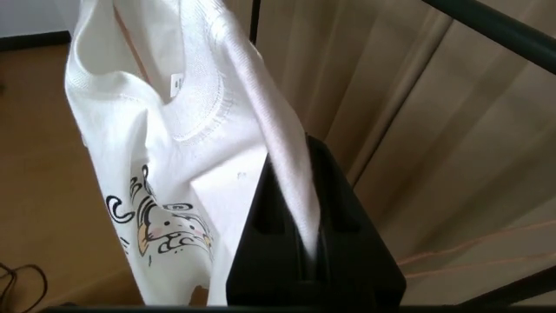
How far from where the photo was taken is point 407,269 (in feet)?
3.428

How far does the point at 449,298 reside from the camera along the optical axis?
0.936 m
